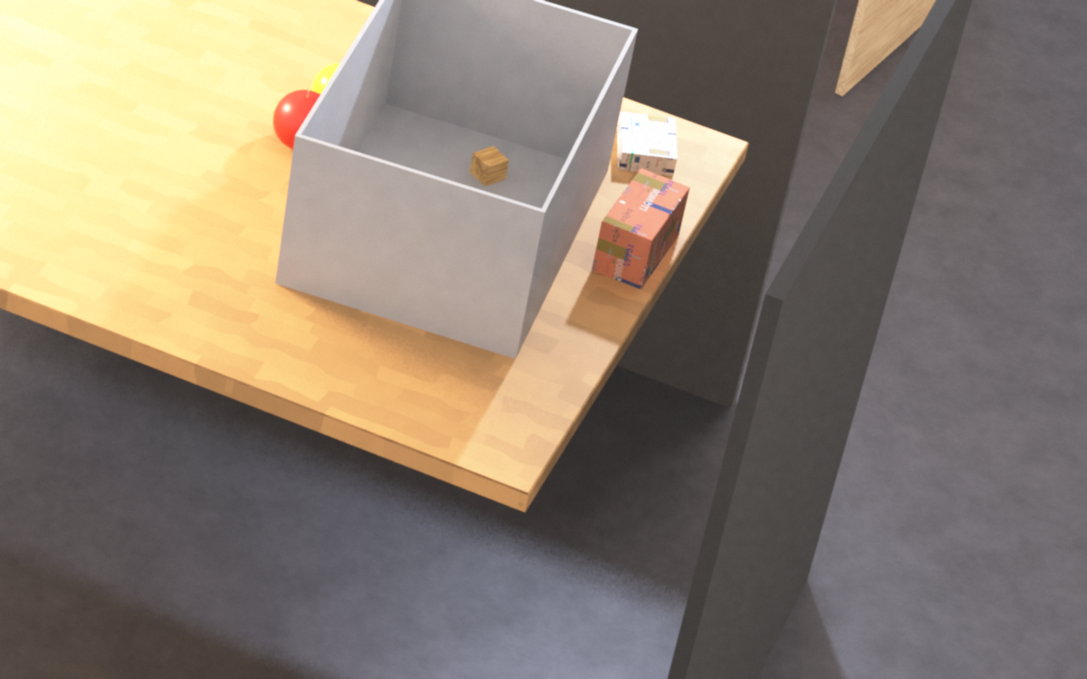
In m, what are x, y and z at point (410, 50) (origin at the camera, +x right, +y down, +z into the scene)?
(-0.166, -0.361, 4.300)

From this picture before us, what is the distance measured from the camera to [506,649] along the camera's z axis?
463.2 cm

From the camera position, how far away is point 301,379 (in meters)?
3.940

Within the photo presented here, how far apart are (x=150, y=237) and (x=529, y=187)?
48.9cm

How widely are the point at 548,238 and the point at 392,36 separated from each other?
1.429ft

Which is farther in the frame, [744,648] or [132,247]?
[744,648]

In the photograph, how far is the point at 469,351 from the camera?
4.023m

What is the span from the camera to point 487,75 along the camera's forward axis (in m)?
4.289

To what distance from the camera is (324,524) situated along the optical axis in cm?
476.2

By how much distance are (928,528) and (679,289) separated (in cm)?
49.6

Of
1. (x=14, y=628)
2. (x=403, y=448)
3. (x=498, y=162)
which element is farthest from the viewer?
(x=14, y=628)

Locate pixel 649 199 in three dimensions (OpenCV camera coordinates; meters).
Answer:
(0.128, -0.169, 4.170)

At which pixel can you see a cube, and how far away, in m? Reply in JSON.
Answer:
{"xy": [488, 165], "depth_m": 4.241}

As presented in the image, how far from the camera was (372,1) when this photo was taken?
4.902 m

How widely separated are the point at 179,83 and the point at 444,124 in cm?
33.7

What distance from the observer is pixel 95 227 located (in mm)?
4090

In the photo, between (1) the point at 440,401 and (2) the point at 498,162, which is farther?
(2) the point at 498,162

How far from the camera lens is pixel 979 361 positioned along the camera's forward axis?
5255mm
